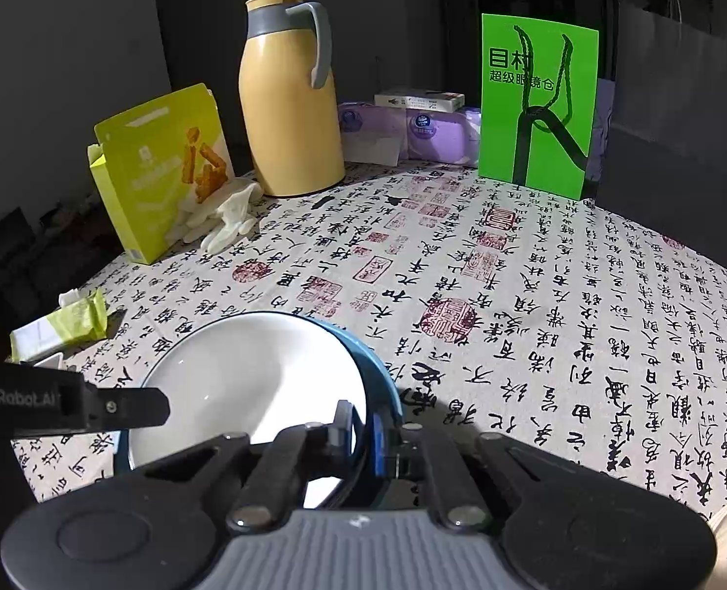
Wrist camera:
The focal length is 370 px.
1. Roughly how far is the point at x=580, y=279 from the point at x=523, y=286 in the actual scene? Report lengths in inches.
3.0 in
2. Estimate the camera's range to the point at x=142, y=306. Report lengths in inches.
14.6 in
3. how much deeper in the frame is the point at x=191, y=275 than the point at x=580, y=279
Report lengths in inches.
2.3 in
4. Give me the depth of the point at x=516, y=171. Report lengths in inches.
21.2 in
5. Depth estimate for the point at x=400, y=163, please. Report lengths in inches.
25.2 in
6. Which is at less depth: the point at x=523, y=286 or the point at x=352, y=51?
the point at x=523, y=286
